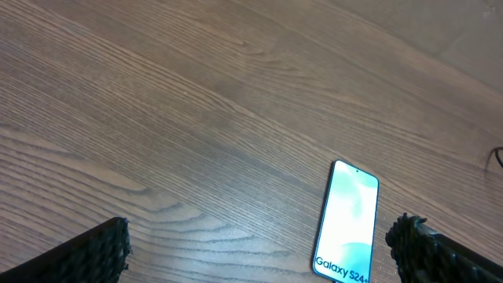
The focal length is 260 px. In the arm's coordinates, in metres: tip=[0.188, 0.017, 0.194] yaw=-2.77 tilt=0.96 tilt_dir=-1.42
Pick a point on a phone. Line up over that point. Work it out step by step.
Phone: at (343, 251)
Where the gripper would land: (192, 256)
Offset right in the picture: about 0.180 m
Offset up in the picture: about 0.008 m
Picture right, in the arm's axes = (cos(yaw), sin(yaw)) = (cos(-2.77), sin(-2.77)) = (-0.932, -0.363)
Picture up, in the arm's axes = (-sin(yaw), cos(yaw)) = (0.363, -0.932)
Move = offset right * picture right + offset up * picture up = 0.180 * (-0.932, -0.363) + 0.008 * (0.363, -0.932) = (-0.165, -0.073) m
Goal = tip + move = (0.188, 0.017) + (-0.165, -0.073) = (0.023, -0.056) m
Length of the move = sqrt((-0.165)^2 + (-0.073)^2) = 0.180 m
Lined up already (within 0.02 m)? 0.180 >= 0.02, so no
